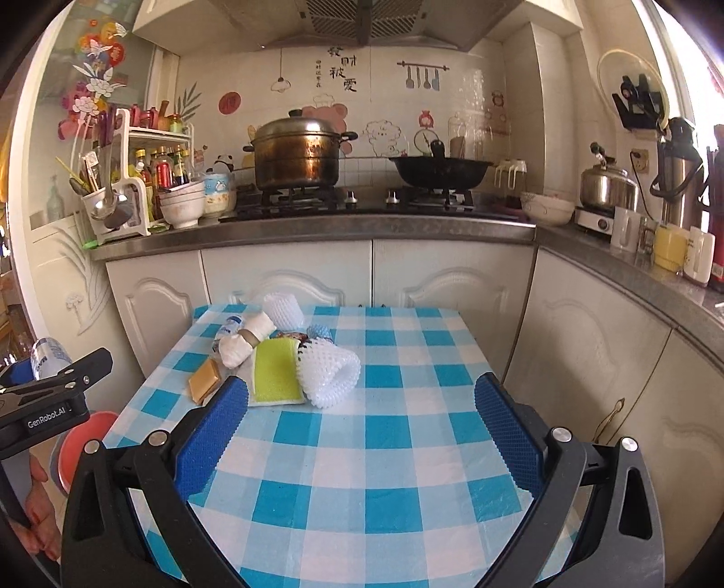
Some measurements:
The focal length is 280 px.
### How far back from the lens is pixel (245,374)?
~347 millimeters

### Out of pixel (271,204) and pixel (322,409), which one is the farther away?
pixel (271,204)

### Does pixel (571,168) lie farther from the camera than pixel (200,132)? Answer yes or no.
no

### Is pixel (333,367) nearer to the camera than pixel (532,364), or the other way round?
pixel (333,367)

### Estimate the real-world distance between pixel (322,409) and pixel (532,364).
~560 millimeters

